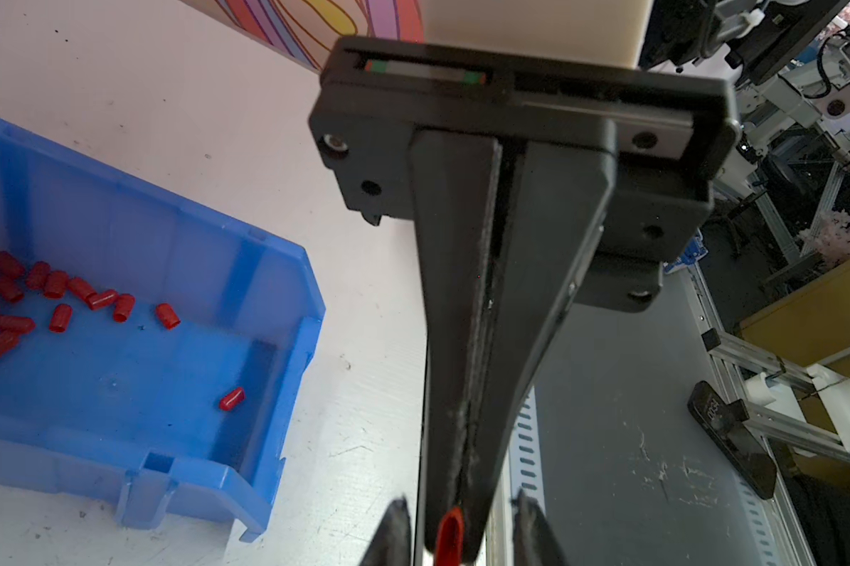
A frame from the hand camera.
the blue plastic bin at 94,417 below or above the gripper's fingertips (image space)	above
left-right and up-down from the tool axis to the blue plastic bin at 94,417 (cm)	left: 24, then down: 14
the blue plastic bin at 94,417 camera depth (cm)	31
